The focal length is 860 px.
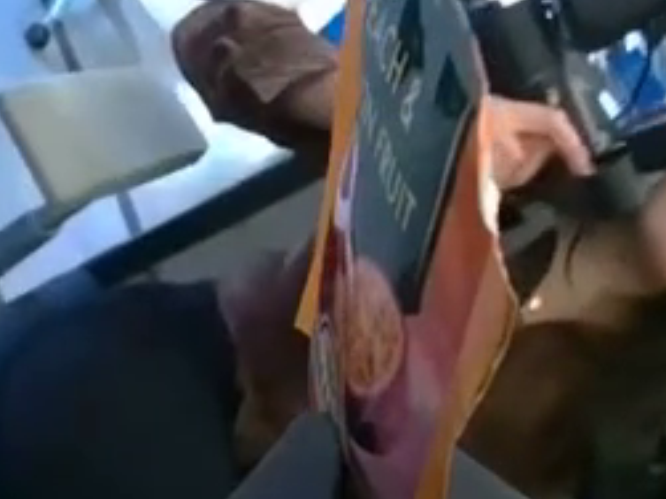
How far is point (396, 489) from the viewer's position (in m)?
0.08

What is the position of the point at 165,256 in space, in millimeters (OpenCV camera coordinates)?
(-174, 7, 876)

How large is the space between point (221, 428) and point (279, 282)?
15.0 centimetres

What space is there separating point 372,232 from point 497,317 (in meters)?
0.02

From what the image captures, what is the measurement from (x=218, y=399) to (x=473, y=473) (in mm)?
599

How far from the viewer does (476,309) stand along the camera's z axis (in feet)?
0.22

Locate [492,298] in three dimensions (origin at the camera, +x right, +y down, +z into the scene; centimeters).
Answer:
(1.2, 0.4, 6.5)

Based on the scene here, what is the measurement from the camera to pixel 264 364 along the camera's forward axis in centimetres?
69.6

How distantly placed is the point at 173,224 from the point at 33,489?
35.3 centimetres

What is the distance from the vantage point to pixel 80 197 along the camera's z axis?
596mm

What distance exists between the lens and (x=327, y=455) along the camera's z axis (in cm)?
8.6

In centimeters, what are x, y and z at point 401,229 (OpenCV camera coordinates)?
(0.6, -0.2, 7.8)

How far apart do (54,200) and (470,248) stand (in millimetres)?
551

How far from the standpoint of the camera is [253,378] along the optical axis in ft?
2.28

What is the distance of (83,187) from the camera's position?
1.951 feet

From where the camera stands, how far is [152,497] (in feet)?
1.90

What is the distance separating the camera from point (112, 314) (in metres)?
0.73
